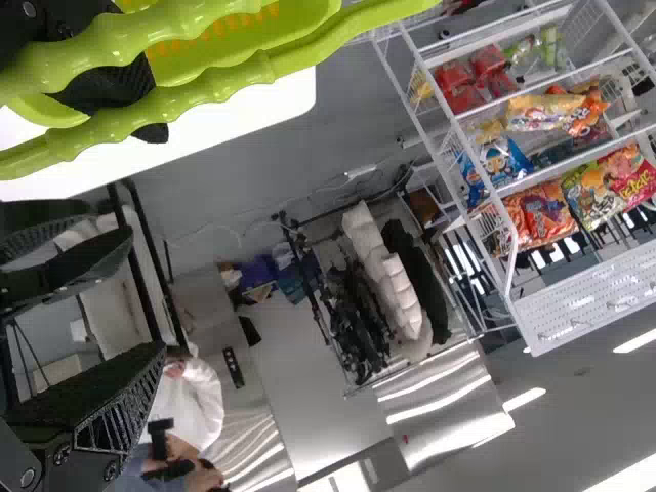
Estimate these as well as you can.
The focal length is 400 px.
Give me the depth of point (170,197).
Approximately 2.45 metres

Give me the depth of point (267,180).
Approximately 2.74 metres

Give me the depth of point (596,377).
Approximately 4.71 metres

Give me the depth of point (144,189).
Approximately 2.25 metres

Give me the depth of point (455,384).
Approximately 3.53 metres

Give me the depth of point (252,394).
Approximately 3.56 metres

